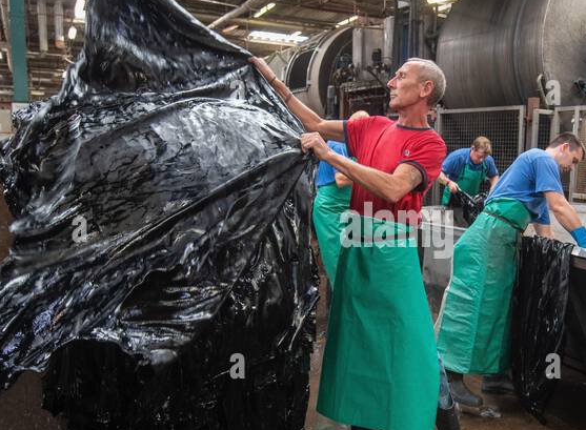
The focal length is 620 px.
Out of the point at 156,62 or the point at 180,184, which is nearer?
the point at 180,184

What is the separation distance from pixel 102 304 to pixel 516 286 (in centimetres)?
282

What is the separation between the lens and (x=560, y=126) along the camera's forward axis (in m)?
6.63

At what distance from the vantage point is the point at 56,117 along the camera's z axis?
2.35 metres

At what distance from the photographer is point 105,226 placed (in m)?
2.14

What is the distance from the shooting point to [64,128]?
2304 millimetres

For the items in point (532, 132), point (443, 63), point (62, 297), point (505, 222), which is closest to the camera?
point (62, 297)

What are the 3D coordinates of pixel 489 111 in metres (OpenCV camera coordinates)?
(2.47, -1.28, 7.64)

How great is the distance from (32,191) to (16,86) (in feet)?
19.7

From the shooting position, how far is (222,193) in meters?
2.22

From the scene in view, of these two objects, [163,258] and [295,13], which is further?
[295,13]

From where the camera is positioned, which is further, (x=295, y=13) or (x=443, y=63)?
(x=295, y=13)

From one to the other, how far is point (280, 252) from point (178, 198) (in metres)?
0.40

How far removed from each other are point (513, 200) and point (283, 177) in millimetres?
2175

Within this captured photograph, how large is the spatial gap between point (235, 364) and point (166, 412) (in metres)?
0.28

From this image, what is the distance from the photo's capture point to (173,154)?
2.23 metres

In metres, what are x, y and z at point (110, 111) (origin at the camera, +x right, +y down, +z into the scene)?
(-0.61, -0.35, 2.36)

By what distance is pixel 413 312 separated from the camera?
2.73 meters

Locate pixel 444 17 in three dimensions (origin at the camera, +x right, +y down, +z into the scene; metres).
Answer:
(2.39, -3.03, 9.74)

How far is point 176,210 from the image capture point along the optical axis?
2144 mm

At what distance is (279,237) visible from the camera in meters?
2.32

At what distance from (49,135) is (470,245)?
2.68 m

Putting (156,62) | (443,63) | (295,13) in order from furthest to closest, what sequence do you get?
(295,13), (443,63), (156,62)
